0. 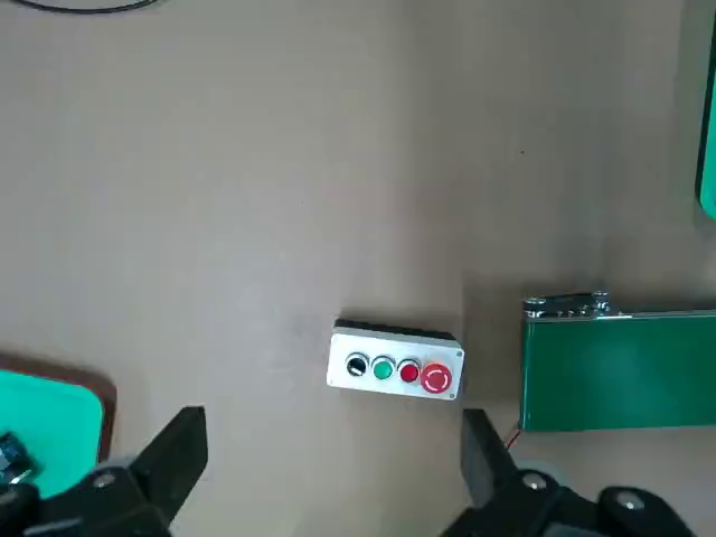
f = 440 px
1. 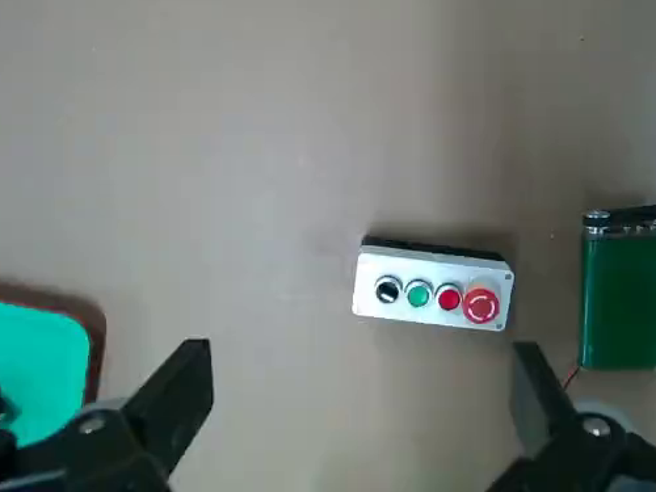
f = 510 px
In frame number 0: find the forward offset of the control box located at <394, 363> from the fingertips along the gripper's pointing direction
381 mm
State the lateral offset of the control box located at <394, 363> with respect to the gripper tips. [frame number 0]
45 mm to the right
